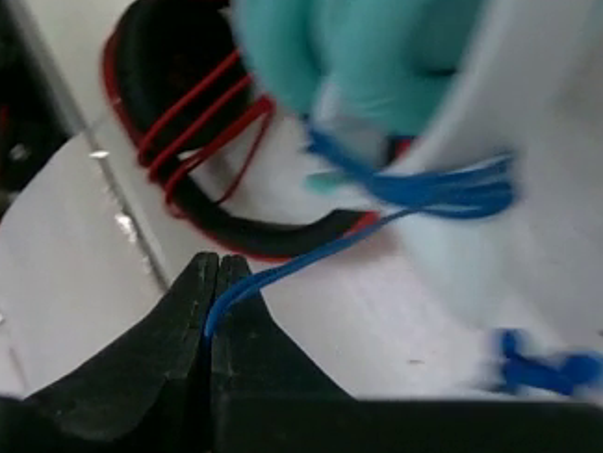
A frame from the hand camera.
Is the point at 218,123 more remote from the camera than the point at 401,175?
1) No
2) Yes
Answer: 2)
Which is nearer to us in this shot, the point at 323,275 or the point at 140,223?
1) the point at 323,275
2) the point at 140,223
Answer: 1)
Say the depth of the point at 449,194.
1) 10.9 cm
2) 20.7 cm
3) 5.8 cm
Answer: 2)
